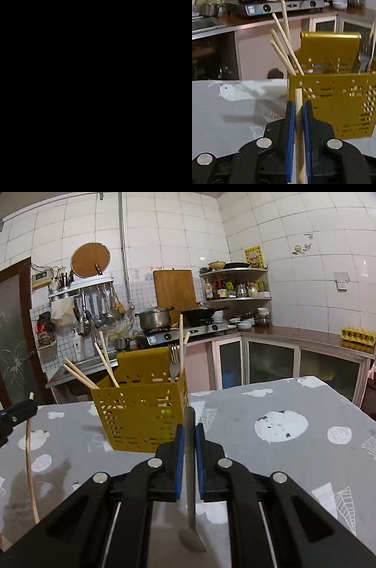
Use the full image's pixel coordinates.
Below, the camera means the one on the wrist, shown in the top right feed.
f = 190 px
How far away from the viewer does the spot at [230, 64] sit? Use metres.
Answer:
1.187 metres
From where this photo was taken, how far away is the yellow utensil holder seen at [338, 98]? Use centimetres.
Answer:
26.6 centimetres
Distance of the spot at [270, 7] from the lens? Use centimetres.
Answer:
111.4 centimetres
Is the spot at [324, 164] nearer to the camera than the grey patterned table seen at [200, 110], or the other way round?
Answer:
the spot at [324, 164]
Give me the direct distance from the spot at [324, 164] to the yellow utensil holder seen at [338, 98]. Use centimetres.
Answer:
20.4 centimetres
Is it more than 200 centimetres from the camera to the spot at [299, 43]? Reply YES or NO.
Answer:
NO
